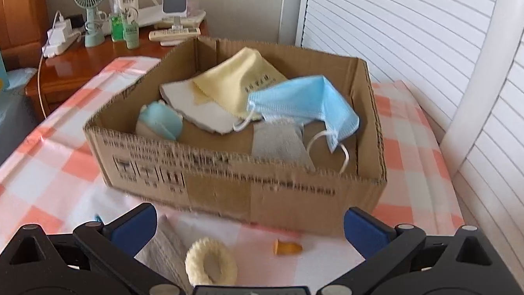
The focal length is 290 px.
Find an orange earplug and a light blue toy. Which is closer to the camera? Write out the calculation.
Orange earplug: at (286, 247), depth ≈ 23.0 cm
Light blue toy: at (162, 122), depth ≈ 27.2 cm
Depths: 23.0 < 27.2
Closer: orange earplug
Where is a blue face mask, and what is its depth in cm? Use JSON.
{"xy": [300, 103], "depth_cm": 33.0}
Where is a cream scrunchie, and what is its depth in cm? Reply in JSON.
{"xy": [210, 263], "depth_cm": 20.7}
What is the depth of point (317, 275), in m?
0.217
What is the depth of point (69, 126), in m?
0.343
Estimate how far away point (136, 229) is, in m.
0.107
